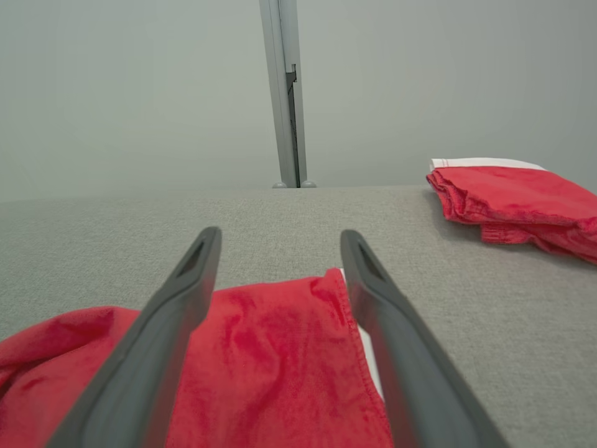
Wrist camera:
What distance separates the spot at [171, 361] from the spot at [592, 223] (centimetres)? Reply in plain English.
Just about 31.8 centimeters.

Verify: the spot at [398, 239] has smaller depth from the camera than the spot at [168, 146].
yes

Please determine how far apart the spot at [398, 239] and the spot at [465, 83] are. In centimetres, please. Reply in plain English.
~47.4 centimeters

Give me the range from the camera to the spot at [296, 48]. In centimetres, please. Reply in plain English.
It's 60.4 centimeters away.

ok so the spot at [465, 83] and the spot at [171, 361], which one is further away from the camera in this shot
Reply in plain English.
The more distant is the spot at [465, 83].

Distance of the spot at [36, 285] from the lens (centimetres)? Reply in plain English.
It's roughly 27.5 centimeters from the lens.

